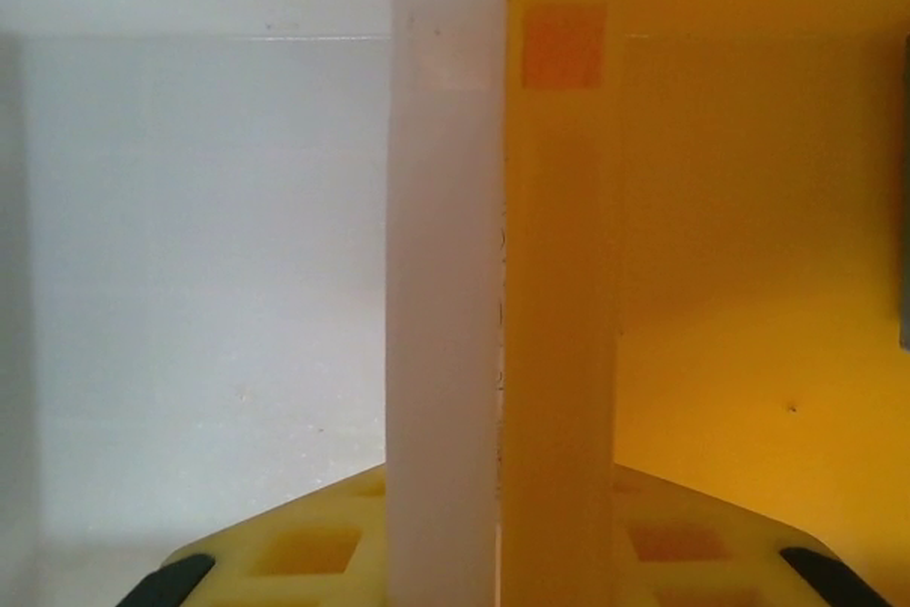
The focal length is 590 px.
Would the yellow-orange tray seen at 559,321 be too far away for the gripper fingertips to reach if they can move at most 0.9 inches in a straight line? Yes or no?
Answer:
Yes.
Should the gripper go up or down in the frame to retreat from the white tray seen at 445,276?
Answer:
Down.
